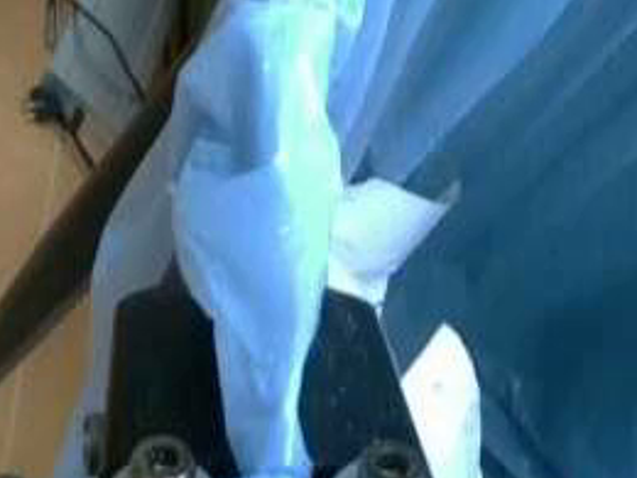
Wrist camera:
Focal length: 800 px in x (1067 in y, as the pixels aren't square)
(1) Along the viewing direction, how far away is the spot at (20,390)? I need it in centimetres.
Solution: 89.5
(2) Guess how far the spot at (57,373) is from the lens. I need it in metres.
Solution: 0.936
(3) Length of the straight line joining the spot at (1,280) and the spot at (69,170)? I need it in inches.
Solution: 6.6
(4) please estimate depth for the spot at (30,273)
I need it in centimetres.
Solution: 55.4
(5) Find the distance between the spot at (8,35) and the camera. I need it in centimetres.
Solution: 104.9
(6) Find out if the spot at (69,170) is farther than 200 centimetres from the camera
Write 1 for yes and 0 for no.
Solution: 0
